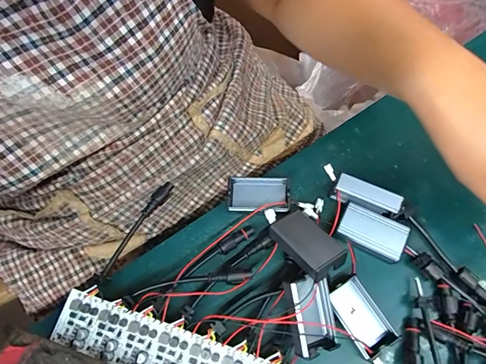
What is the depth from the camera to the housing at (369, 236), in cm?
26.2
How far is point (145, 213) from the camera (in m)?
0.262
